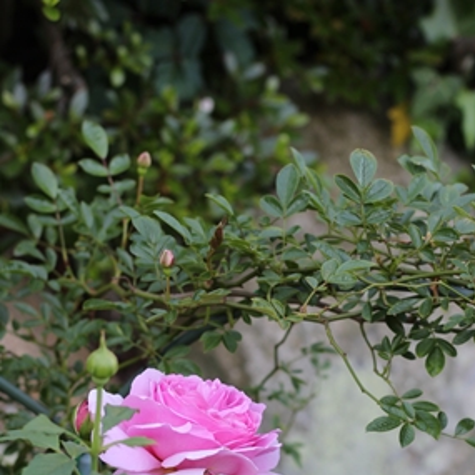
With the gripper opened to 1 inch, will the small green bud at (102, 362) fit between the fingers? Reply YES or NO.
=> YES.
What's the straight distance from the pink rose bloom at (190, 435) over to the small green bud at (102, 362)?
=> ~2.9 inches.
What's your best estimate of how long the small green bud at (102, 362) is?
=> ~0.9 inches.
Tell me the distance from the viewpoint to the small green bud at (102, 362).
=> ~23.2 inches.
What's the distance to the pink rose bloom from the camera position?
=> ~25.4 inches.
